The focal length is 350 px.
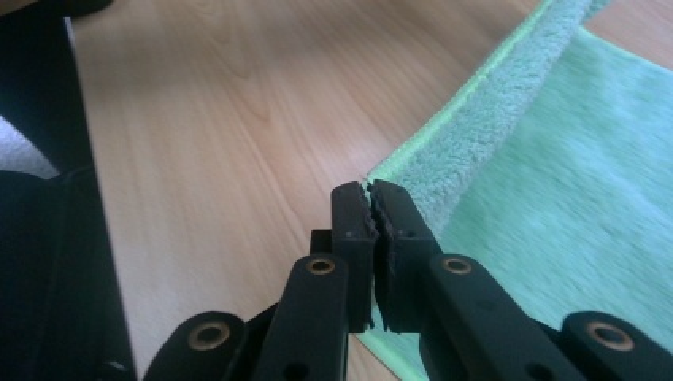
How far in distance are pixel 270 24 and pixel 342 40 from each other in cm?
5.7

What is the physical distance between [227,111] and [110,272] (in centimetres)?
11.1

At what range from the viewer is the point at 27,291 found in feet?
0.564

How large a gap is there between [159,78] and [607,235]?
0.918 feet

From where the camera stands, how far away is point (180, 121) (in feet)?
0.706

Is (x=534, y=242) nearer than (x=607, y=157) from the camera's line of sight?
Yes

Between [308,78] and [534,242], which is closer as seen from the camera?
[534,242]

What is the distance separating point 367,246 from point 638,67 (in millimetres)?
250

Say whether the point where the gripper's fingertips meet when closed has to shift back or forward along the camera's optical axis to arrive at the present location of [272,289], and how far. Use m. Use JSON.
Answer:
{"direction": "forward", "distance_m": 0.051}

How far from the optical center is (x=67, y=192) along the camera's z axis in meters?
0.204

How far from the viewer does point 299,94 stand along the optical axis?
8.73 inches

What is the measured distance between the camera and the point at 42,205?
199 millimetres

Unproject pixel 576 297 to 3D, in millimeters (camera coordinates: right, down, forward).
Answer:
(109, 48, 154)

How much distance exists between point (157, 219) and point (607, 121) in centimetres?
26.1

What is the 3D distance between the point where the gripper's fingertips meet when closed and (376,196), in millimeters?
16

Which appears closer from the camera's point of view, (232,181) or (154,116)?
(232,181)

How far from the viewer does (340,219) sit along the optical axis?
0.286ft

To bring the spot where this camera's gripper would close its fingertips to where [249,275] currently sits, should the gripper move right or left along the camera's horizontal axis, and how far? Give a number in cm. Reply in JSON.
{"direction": "left", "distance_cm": 5.0}

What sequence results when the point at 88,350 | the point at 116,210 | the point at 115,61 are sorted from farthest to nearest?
the point at 115,61
the point at 116,210
the point at 88,350

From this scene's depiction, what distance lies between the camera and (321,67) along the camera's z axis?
0.233 m

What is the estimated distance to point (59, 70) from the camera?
24.9 centimetres

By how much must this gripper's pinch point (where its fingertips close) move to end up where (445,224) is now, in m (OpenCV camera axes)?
(0.046, 0.008, 0.061)

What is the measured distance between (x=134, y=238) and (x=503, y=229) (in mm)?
189

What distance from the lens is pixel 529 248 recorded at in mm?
166

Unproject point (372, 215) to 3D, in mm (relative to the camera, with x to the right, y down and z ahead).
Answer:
(10, 6, 95)

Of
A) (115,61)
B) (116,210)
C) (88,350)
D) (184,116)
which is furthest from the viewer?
(115,61)

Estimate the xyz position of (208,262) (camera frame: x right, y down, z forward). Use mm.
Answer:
(-63, 35, 171)
